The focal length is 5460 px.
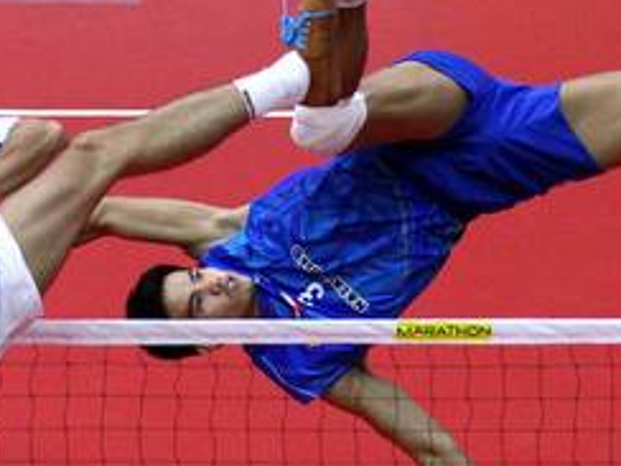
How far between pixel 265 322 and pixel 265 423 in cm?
548

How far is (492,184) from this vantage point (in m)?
19.4

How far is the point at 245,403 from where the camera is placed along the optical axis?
2312cm

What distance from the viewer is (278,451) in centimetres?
2242

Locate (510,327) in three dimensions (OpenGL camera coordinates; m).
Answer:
(0.63, -0.30, -17.30)

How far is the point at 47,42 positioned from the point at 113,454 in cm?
833

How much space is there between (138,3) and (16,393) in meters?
8.71

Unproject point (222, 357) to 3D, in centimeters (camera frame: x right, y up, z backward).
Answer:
(-38, -54, -2379)

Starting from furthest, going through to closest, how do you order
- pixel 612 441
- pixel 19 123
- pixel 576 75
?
pixel 576 75 → pixel 612 441 → pixel 19 123

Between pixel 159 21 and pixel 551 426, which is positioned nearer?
pixel 551 426

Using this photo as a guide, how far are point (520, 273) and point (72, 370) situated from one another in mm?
3106

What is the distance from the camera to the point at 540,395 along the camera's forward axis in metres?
23.5

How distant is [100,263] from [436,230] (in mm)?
6127

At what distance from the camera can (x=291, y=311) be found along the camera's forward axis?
19.4 m

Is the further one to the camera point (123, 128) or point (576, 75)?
point (576, 75)

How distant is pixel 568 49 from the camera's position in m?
30.8

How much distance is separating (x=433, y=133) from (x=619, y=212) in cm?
818

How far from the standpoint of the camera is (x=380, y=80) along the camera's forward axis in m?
18.5

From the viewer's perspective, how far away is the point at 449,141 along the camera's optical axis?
19.2m

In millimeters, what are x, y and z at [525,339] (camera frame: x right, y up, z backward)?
(679, -338, -17273)

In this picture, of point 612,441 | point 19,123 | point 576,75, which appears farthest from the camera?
point 576,75

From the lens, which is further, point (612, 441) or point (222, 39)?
point (222, 39)

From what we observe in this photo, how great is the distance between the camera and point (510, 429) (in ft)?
74.6
